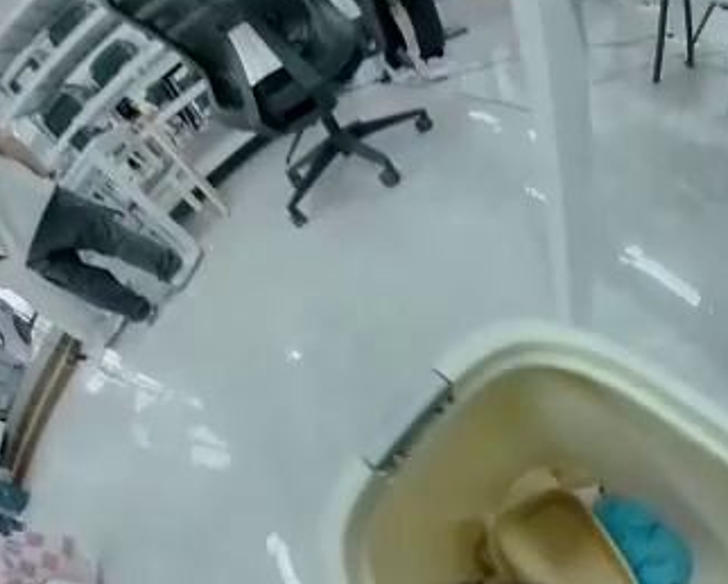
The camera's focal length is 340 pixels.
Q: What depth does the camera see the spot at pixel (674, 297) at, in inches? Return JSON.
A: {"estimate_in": 19.5}
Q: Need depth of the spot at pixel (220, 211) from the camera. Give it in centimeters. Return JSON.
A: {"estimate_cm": 226.6}
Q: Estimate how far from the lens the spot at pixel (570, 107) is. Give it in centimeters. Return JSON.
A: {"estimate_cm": 27.5}
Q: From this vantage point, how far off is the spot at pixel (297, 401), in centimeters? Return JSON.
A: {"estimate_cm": 86.5}
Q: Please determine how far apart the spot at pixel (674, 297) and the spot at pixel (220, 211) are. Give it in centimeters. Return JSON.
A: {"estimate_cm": 234.6}
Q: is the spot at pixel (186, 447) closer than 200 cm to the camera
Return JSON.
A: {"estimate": true}
